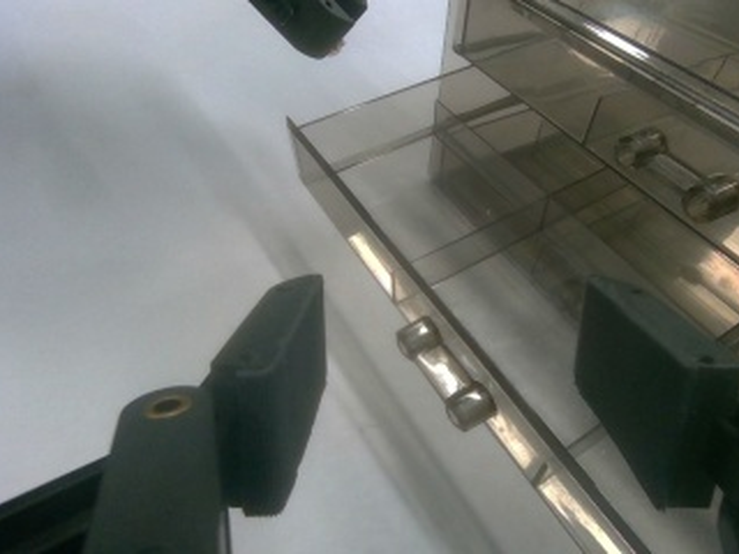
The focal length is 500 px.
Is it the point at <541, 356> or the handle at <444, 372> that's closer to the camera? The handle at <444, 372>
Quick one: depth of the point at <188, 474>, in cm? 5.5 cm
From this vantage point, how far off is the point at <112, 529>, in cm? 4.9 cm
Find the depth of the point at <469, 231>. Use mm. 238 mm
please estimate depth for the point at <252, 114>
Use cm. 30.3 cm
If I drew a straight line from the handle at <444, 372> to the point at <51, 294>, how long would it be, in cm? 17.2 cm
